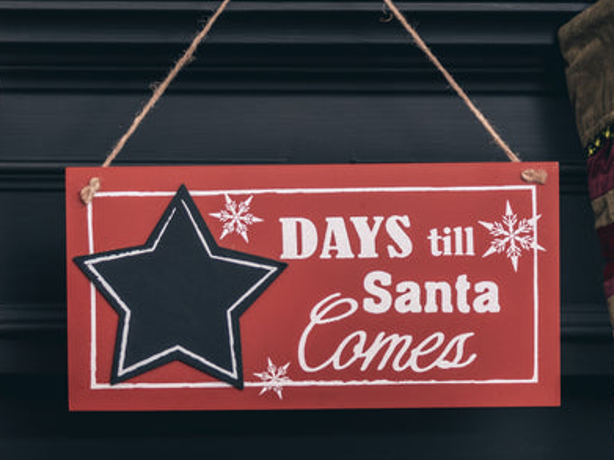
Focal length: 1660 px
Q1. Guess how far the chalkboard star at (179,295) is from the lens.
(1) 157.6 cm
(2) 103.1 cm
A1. (2) 103.1 cm

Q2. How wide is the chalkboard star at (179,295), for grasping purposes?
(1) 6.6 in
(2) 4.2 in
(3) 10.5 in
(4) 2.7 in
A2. (2) 4.2 in

